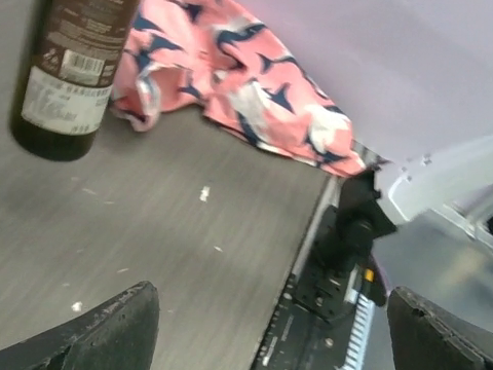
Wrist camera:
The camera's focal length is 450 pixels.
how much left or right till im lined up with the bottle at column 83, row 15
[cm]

left: 14.2 centimeters

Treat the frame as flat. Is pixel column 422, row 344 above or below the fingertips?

below

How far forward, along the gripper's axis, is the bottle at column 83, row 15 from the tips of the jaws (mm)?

~255 millimeters

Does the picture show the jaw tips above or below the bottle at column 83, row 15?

below

